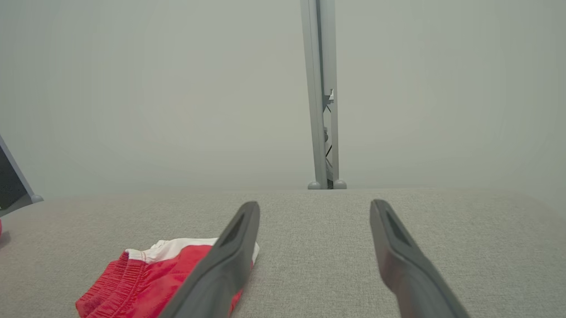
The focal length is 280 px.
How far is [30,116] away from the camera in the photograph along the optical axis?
2.862ft

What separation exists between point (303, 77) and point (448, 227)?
1.623 feet

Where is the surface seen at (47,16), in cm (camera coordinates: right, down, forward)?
(-58.5, -35.2, 74.9)

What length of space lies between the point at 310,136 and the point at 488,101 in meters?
0.450

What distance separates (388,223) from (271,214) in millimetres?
355

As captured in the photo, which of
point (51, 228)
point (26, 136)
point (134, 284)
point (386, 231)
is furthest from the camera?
point (26, 136)

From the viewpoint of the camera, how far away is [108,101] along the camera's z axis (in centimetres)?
81.9

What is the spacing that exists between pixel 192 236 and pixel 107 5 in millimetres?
640

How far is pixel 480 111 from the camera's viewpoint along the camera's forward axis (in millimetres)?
646

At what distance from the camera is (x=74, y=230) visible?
0.466 meters

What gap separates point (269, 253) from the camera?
1.128 feet

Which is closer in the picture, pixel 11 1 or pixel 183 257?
pixel 183 257

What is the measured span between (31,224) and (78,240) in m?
0.168

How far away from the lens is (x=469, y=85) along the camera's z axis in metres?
0.631

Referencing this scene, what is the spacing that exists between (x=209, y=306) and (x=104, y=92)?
90.4 centimetres

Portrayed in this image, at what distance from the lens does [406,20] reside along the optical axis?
0.614 meters

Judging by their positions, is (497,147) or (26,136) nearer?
(497,147)

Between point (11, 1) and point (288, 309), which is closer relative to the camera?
point (288, 309)

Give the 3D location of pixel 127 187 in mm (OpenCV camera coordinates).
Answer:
(-496, 96, 927)

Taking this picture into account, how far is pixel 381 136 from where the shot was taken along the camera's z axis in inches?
28.56

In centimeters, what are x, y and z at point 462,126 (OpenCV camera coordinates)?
(45.7, -8.6, 66.9)

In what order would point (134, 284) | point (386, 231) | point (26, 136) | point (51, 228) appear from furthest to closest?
1. point (26, 136)
2. point (51, 228)
3. point (134, 284)
4. point (386, 231)

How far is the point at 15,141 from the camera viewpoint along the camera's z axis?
920mm
